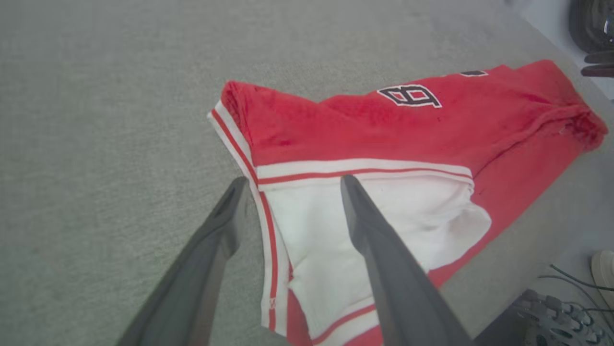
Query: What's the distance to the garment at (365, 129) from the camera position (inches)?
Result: 8.1
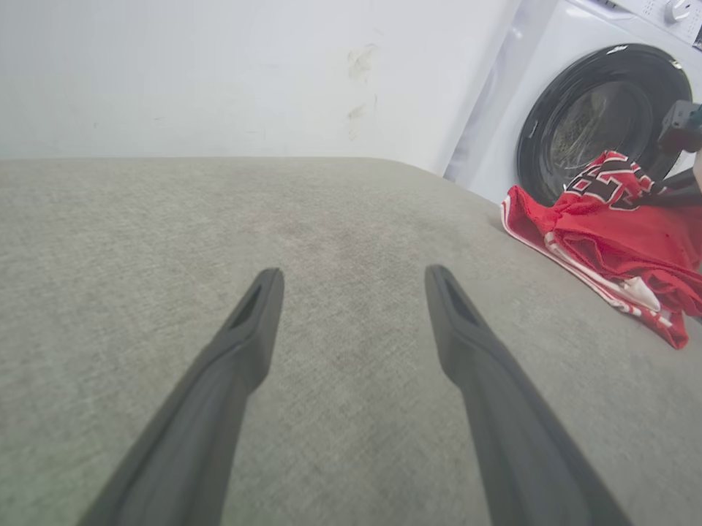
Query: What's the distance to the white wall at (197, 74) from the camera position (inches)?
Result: 18.2
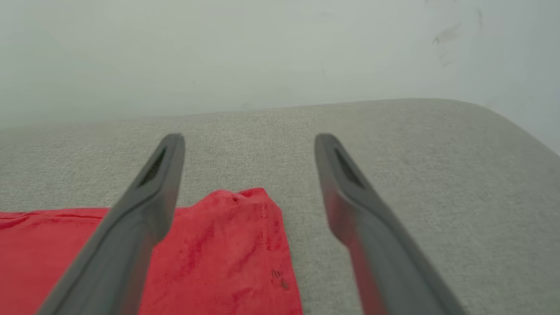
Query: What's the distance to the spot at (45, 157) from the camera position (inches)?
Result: 13.0
